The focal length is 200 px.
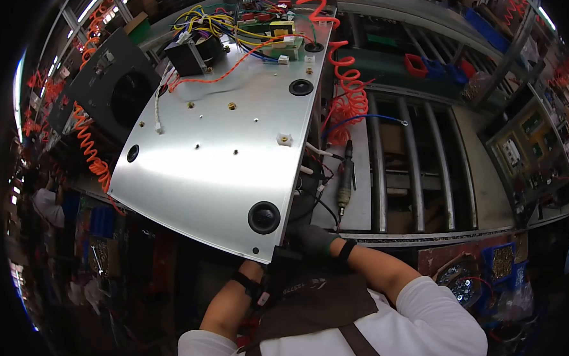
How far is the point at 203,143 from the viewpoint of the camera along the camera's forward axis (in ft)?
0.713

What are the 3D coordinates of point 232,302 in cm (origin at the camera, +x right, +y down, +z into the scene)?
(-10.6, 24.1, 32.0)

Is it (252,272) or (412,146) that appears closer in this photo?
(252,272)

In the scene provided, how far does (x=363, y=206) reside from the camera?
1.891 feet

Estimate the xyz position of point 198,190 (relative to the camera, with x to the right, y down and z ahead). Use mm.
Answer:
(-91, 13, 195)

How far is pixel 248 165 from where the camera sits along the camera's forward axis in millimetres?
197

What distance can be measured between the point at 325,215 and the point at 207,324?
43.9cm

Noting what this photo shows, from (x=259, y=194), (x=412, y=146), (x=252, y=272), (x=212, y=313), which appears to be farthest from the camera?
(x=412, y=146)

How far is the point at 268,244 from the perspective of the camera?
16.8cm

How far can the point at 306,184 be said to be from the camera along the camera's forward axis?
0.565 m

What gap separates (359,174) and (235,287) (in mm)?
495

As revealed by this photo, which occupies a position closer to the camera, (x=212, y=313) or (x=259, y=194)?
(x=259, y=194)

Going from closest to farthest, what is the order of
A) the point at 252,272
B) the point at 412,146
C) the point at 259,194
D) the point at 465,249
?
the point at 259,194, the point at 252,272, the point at 465,249, the point at 412,146

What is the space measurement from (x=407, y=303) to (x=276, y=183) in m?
0.273

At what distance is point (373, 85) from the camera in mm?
753

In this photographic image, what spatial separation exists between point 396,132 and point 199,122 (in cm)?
115.2

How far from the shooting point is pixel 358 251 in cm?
38.2

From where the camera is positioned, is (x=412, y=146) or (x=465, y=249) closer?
(x=465, y=249)

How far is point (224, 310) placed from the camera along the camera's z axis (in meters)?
0.303

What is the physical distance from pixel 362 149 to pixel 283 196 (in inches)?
21.53

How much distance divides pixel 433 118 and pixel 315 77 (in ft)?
2.525

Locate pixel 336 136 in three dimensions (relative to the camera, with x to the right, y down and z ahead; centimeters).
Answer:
(16.8, -13.5, 61.4)

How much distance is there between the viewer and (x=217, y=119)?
0.745ft
